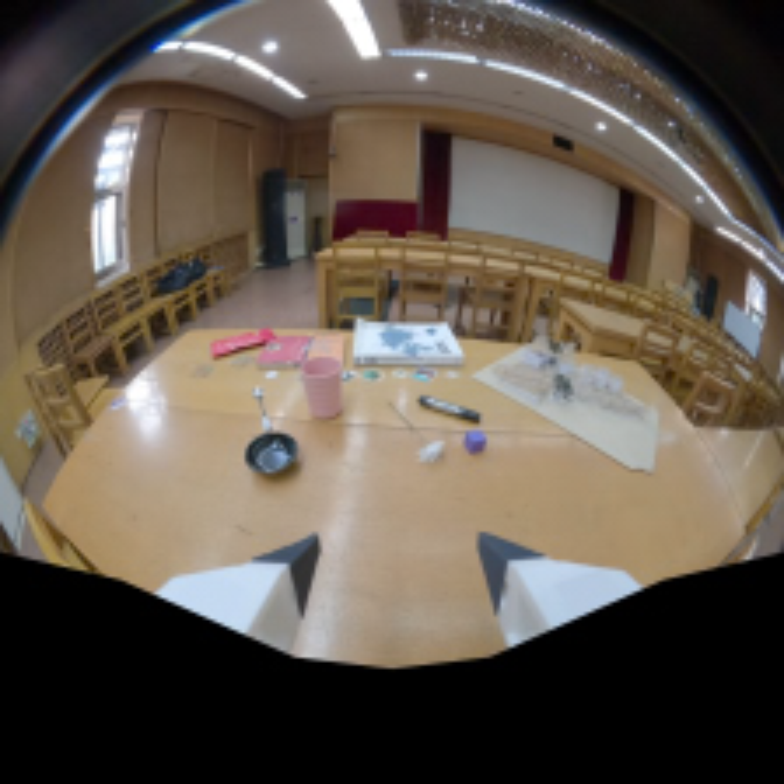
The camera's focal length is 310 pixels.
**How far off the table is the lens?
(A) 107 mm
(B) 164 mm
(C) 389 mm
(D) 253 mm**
(C)

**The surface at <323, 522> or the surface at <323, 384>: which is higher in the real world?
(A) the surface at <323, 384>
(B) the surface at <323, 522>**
(A)

